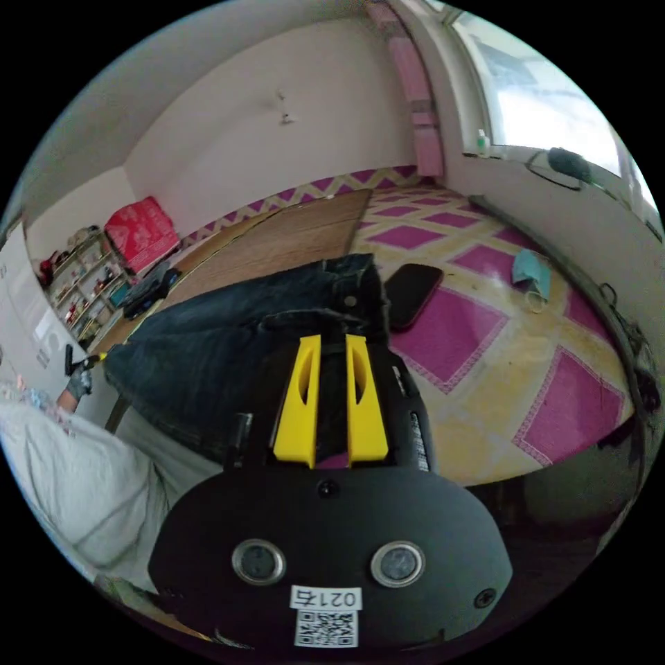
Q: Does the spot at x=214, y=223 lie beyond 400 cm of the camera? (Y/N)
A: N
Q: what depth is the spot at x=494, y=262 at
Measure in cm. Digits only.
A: 48.4
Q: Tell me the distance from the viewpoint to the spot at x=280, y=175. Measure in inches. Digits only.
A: 76.9
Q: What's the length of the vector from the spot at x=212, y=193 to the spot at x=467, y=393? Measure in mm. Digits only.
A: 3710
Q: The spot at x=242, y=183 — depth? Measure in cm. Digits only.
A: 207.2
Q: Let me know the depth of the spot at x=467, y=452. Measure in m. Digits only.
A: 0.222
